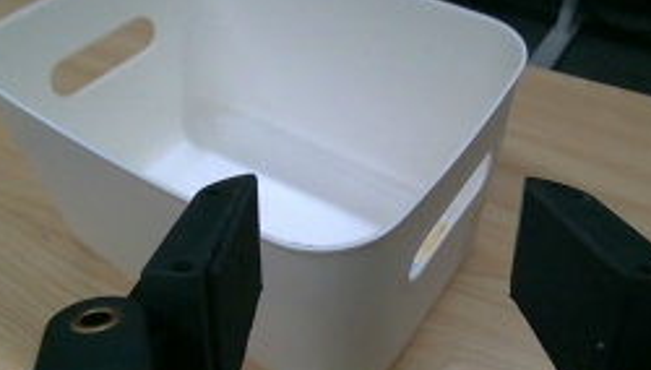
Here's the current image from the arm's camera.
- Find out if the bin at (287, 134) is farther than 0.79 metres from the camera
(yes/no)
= No
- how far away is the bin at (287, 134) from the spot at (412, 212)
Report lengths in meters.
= 0.250
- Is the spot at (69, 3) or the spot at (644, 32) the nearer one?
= spot at (69, 3)
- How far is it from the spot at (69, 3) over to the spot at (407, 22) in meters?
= 0.201
